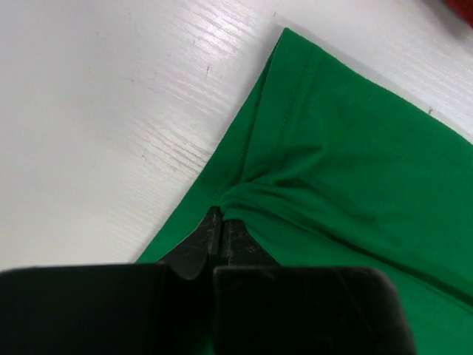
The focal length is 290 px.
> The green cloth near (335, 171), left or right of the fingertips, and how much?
Right: 2.3 inches
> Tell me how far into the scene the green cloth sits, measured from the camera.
About 6.0 inches
